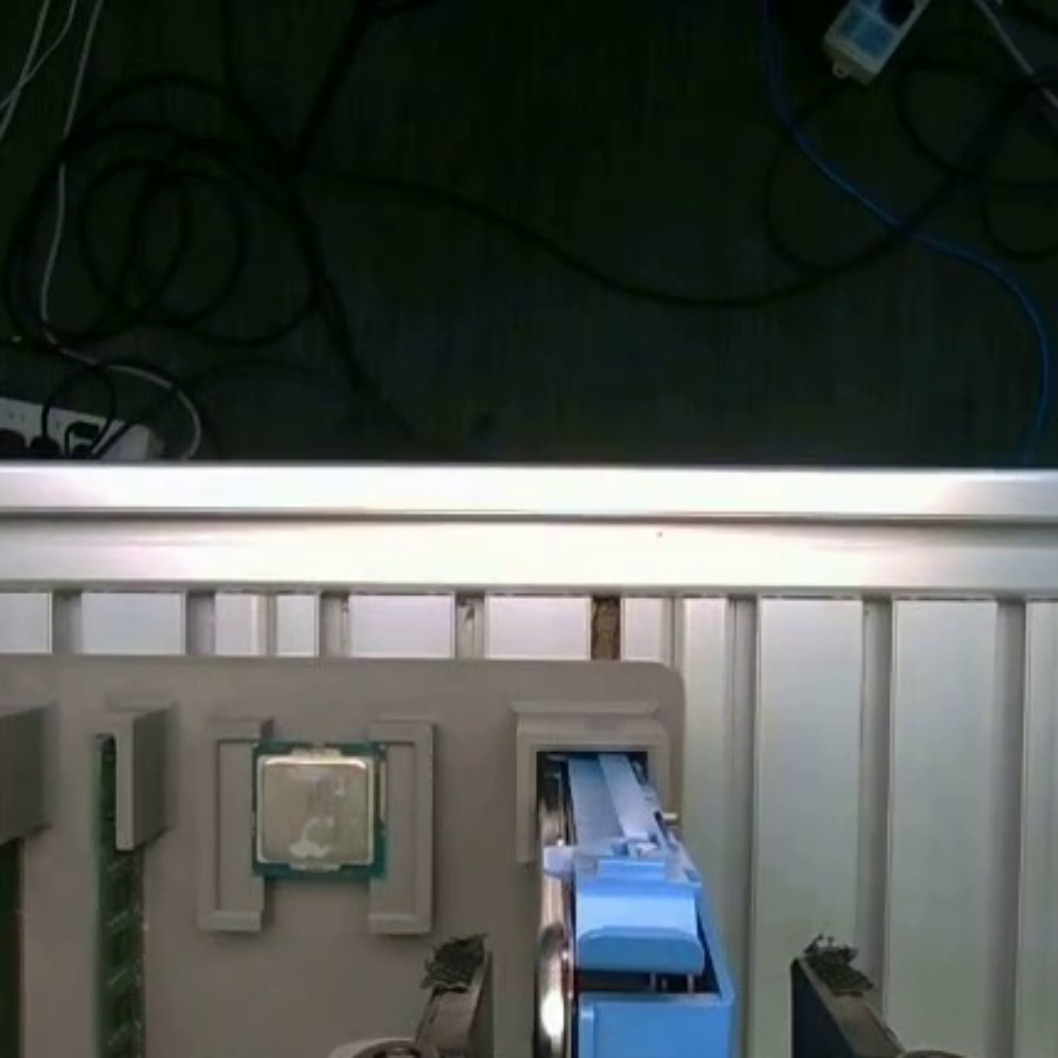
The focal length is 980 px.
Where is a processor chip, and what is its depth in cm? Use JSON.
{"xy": [315, 792], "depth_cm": 26.7}
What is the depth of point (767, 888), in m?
0.287
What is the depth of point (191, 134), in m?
1.090
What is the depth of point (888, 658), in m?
0.287
